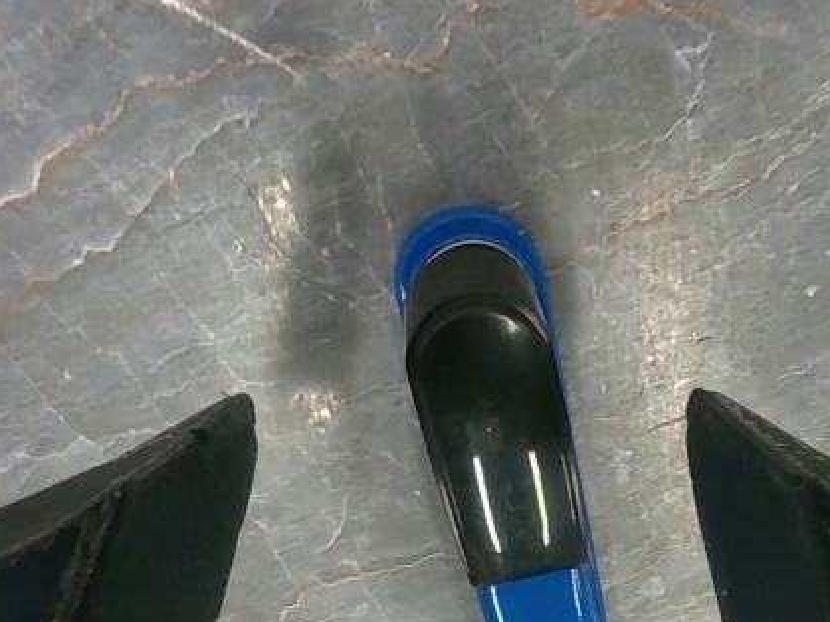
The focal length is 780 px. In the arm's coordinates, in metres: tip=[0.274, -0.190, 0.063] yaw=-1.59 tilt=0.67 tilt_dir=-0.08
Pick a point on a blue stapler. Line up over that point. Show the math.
Blue stapler: at (482, 359)
Where the gripper would land: (468, 419)
Error right in the image ≈ 0.003 m
Error up in the image ≈ 0.014 m
Image right, in the arm's axes = (cos(yaw), sin(yaw)) = (cos(-1.59), sin(-1.59)) = (-0.019, -1.000)
Image up, in the arm's axes = (-sin(yaw), cos(yaw)) = (1.000, -0.019)
Move = error right × image right + error up × image up = 0.003 × (-0.019, -1.000) + 0.014 × (1.000, -0.019) = (0.014, -0.003) m
Target = tip + move = (0.274, -0.190) + (0.014, -0.003) = (0.288, -0.193) m
Length of the move = √(0.014² + (-0.003)²) = 0.014 m
Already lined up (within 0.02 m)? 0.014 < 0.02, so yes
